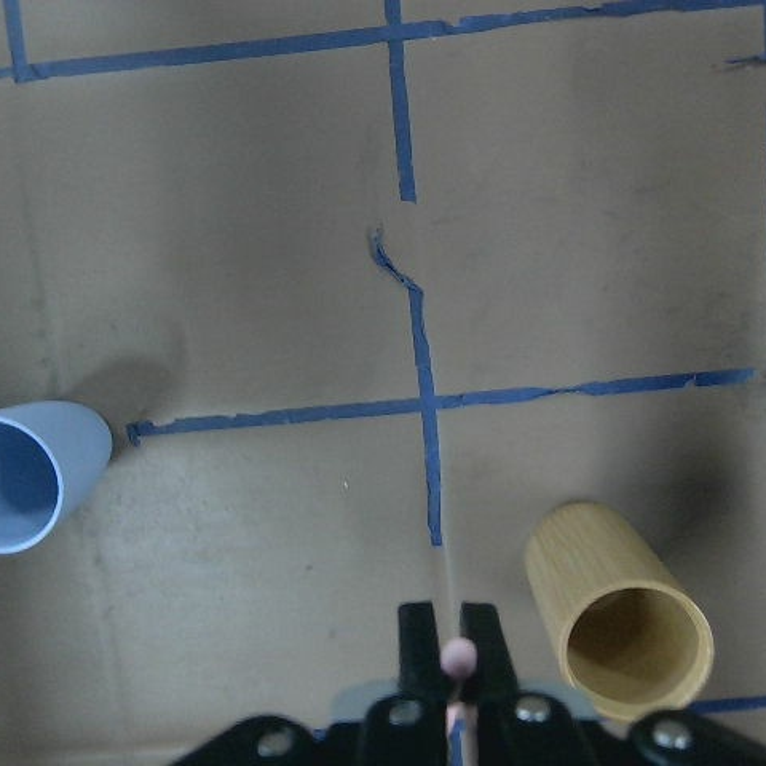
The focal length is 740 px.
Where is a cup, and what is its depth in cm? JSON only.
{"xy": [8, 471], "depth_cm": 47.0}
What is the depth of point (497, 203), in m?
0.480
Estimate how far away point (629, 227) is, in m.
0.481
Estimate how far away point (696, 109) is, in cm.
46.8
